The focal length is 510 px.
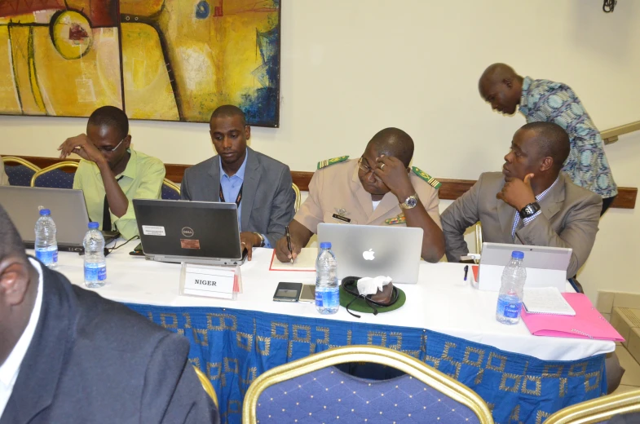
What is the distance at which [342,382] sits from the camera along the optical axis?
1198mm

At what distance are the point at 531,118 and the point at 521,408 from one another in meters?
1.87

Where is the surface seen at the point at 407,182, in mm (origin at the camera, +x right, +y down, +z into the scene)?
(395, -135, 2299)

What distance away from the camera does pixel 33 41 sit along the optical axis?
402 cm

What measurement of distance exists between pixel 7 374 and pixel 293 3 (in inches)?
131

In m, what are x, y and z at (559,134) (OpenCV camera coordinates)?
(1.10, -0.36, 2.32)

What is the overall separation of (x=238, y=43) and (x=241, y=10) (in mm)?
229

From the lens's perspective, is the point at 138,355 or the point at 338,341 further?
the point at 338,341

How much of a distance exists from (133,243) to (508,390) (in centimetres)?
179

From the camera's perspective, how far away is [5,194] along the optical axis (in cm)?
220

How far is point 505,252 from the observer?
1939mm

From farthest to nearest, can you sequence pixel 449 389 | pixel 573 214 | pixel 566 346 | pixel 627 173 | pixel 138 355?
1. pixel 627 173
2. pixel 573 214
3. pixel 566 346
4. pixel 449 389
5. pixel 138 355

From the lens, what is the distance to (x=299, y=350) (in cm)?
183

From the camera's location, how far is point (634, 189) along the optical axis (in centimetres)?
352

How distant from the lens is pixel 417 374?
3.86ft

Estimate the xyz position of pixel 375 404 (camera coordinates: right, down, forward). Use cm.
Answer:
(13, 45, 119)

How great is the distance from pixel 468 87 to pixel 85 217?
2.63m

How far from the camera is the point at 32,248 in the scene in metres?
2.30

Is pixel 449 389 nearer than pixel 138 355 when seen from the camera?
No

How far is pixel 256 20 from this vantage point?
363cm

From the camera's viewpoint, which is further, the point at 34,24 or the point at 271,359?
the point at 34,24

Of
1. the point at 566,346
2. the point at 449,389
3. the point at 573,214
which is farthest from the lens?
the point at 573,214

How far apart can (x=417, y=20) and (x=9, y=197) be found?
2.73 m
